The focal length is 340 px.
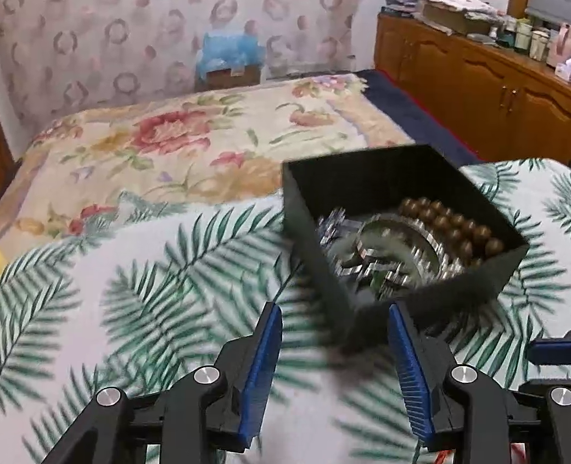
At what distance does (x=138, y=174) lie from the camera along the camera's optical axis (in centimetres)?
83.5

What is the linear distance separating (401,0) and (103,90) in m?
1.860

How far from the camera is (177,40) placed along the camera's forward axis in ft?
5.327

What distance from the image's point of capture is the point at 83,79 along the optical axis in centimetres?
154.9

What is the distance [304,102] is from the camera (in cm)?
114.3

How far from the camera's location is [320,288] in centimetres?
20.1

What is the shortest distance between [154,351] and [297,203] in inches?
5.15

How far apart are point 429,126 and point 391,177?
0.885 metres

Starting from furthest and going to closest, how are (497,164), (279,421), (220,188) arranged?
(220,188) → (497,164) → (279,421)

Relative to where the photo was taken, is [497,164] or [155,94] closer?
[497,164]

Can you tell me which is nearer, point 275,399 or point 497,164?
point 275,399

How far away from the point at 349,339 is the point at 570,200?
326 millimetres

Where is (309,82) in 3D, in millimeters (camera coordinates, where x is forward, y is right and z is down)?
(1261, 82, -598)

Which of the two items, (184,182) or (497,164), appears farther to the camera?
(184,182)

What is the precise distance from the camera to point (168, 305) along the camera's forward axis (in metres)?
0.216

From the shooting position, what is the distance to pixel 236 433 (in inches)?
2.56

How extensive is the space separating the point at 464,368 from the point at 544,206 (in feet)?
1.015

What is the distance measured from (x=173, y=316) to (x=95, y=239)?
11.4 centimetres

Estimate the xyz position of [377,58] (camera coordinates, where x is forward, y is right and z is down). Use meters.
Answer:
(1.994, 0.585, -1.170)

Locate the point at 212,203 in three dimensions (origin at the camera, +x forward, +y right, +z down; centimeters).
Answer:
(71.6, -15.8, -5.9)

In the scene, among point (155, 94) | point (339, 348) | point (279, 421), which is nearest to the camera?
point (279, 421)

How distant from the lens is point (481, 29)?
1.250 meters

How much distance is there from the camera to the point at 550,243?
241 millimetres
